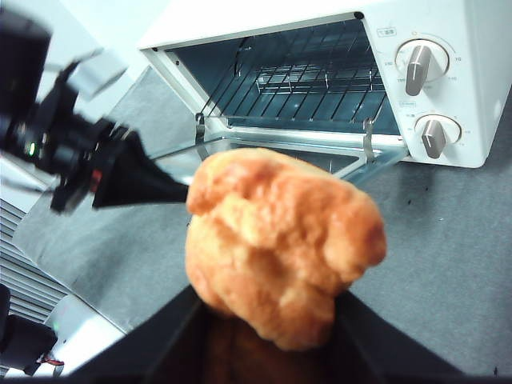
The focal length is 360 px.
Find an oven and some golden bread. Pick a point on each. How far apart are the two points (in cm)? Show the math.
Oven: pixel (480, 96), depth ≈ 27.0 cm
Golden bread: pixel (280, 235), depth ≈ 7.9 cm
Gap across the image ≈ 17.8 cm
Depth gap = 27.0 - 7.9 = 19.1 cm
Straight-line distance = √(gap across the image² + depth gap²) = √(17.8² + 19.1²) = 26.1 cm
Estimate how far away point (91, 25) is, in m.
1.219
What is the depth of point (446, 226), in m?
0.339
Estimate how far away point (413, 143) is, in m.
0.340
